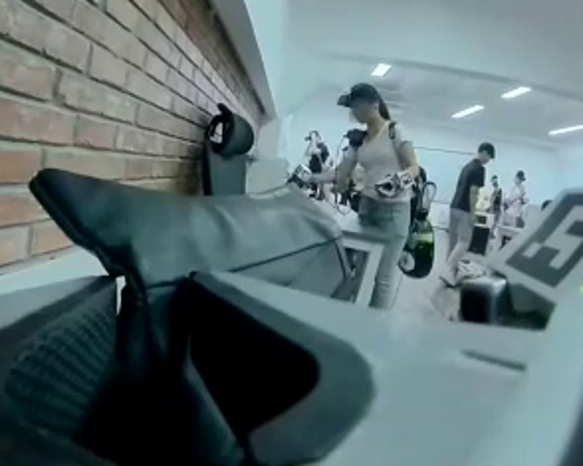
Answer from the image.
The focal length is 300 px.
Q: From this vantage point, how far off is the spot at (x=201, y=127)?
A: It's 960 mm away.
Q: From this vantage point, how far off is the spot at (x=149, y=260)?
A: It's 101 mm away.
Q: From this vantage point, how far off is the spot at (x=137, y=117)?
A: It's 521 mm away.
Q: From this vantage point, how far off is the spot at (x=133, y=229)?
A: It's 101 mm away.
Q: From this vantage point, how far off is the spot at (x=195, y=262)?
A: It's 117 mm away.
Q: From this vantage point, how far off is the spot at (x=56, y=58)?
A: It's 256 mm away.
